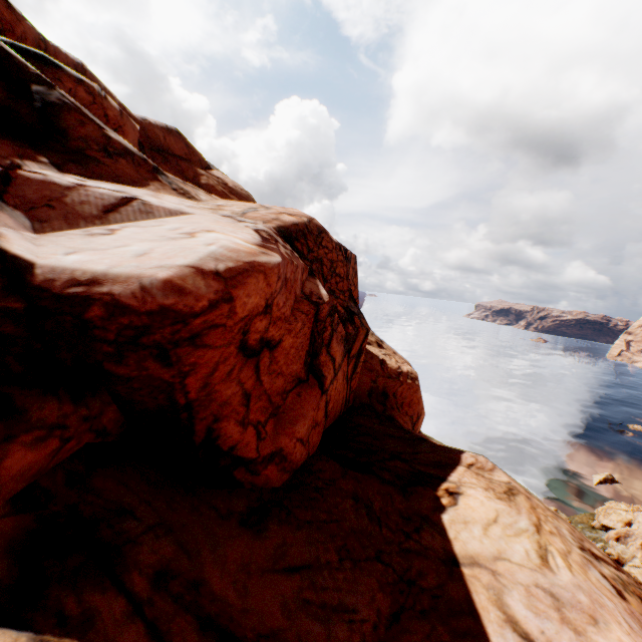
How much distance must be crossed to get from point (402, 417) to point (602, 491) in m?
36.6

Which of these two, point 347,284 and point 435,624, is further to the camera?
point 347,284

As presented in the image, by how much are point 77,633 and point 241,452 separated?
3.67m

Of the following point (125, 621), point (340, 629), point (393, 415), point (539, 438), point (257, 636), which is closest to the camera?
point (125, 621)

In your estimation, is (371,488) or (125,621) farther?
(371,488)

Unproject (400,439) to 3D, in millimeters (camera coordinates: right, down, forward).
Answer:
(2973, 4432, 11969)

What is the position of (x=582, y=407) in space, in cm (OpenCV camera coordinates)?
(5307, 1762, 6519)

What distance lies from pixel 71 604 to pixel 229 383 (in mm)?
3889

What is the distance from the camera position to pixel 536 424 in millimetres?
54250

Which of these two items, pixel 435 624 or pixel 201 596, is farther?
pixel 435 624

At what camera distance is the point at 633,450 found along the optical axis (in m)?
48.2

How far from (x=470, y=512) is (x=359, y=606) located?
12.9ft

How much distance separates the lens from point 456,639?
5.58m

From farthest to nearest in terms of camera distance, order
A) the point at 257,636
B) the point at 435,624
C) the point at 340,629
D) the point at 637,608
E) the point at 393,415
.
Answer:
1. the point at 393,415
2. the point at 637,608
3. the point at 435,624
4. the point at 340,629
5. the point at 257,636

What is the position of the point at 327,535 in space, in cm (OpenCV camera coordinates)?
(14, 462, 692)

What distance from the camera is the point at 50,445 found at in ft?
16.2

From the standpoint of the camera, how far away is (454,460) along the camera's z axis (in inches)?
397

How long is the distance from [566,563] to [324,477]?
18.2 feet

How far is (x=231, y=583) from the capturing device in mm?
5387

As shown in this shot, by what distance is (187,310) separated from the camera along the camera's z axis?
542 centimetres

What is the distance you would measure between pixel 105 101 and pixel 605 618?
77.3 ft

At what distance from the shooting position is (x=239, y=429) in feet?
23.4

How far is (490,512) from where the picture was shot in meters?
8.12
